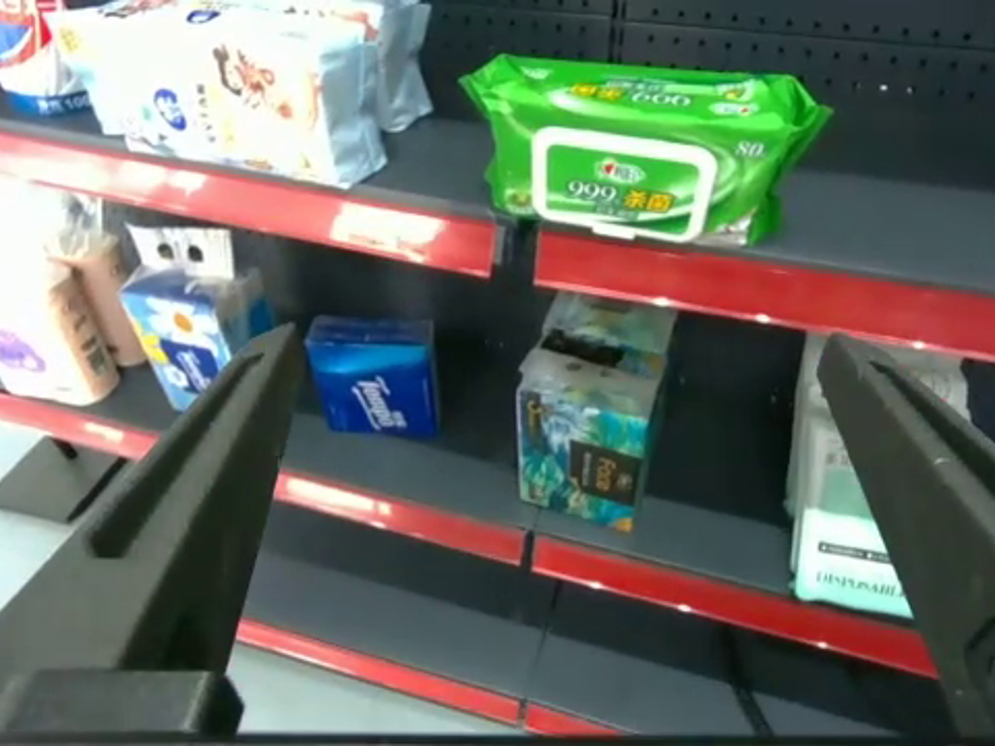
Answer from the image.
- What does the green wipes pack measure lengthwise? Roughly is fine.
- 18 centimeters, roughly.
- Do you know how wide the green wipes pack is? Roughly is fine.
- Probably around 10 centimeters.
